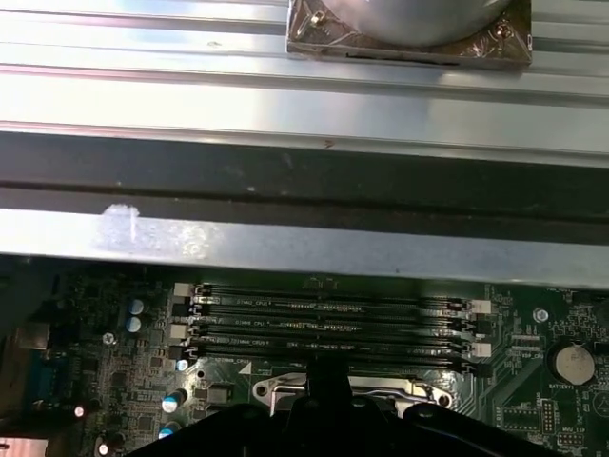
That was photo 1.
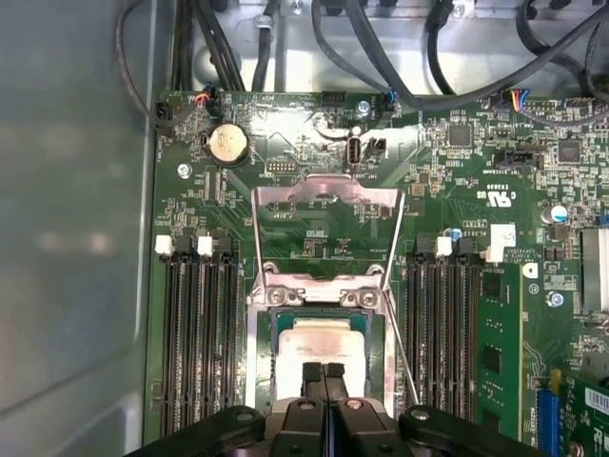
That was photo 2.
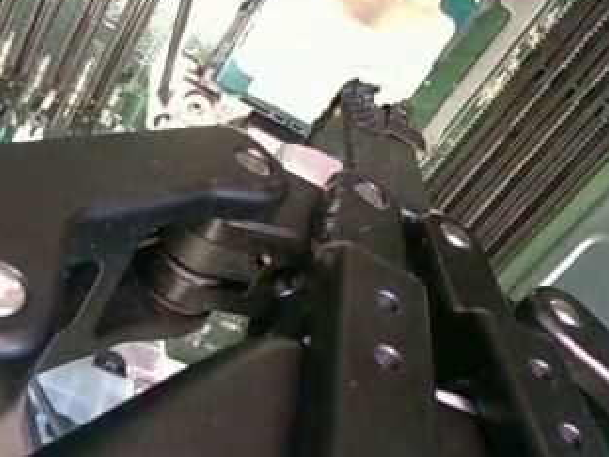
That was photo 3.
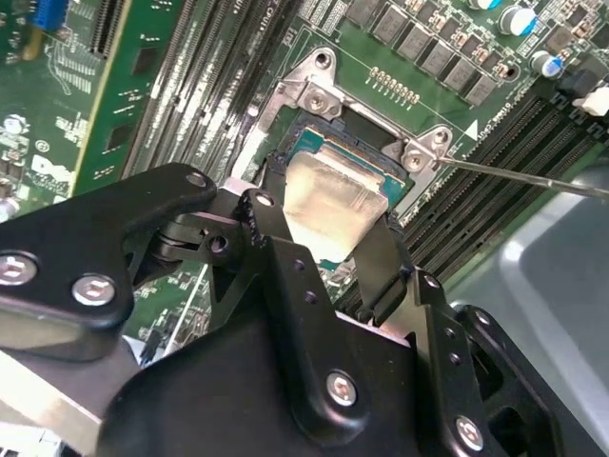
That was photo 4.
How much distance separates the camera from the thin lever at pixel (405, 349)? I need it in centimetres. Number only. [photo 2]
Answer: 19.2
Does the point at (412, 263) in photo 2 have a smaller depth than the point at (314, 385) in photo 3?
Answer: No.
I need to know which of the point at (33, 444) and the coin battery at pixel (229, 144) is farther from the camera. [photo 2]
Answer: coin battery at pixel (229, 144)
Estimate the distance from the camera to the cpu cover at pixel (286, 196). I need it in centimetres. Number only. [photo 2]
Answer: 19.2
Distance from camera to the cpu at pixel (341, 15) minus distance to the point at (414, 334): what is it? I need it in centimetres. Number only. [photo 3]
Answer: 9.3
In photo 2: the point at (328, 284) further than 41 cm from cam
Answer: No.
